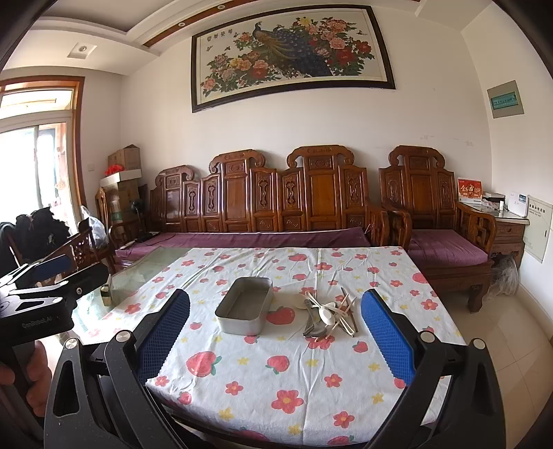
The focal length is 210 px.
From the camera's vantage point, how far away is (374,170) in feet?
4.899

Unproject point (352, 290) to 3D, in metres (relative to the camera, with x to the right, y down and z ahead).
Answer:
(0.243, 0.182, 0.628)

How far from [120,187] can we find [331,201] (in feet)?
6.586

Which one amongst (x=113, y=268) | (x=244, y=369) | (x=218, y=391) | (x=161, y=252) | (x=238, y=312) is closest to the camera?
(x=218, y=391)

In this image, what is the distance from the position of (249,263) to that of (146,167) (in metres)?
1.949

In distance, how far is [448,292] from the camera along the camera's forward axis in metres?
0.877

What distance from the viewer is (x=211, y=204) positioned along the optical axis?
1814mm

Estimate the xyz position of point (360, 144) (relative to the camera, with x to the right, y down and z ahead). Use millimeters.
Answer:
(660, -692, 1463)

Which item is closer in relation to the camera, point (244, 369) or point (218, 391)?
point (218, 391)

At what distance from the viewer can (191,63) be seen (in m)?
1.503

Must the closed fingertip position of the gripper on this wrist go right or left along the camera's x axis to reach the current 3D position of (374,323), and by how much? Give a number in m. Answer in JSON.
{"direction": "right", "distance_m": 0.052}

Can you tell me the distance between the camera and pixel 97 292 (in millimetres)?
674

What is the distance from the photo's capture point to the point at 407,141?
4.416ft

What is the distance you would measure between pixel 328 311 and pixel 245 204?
1.345 meters

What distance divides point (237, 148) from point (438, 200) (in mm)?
1727

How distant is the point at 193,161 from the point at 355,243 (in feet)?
5.231

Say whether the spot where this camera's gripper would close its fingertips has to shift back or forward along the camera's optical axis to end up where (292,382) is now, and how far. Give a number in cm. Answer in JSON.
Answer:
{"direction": "forward", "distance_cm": 21.6}

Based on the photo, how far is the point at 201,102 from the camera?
163.4 cm

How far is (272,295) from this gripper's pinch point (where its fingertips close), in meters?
0.539

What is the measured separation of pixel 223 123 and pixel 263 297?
1615 mm

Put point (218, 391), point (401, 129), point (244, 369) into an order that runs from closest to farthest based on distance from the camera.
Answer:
point (218, 391), point (244, 369), point (401, 129)

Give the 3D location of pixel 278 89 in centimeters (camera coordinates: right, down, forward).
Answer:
(2.4, -117.6, 146.1)

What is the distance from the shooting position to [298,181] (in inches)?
63.30

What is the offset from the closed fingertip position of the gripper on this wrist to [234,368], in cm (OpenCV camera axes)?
(-9.0, 25.6, 26.0)

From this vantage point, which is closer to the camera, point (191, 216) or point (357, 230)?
point (357, 230)

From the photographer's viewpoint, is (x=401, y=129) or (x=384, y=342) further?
(x=401, y=129)

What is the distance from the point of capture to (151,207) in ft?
6.605
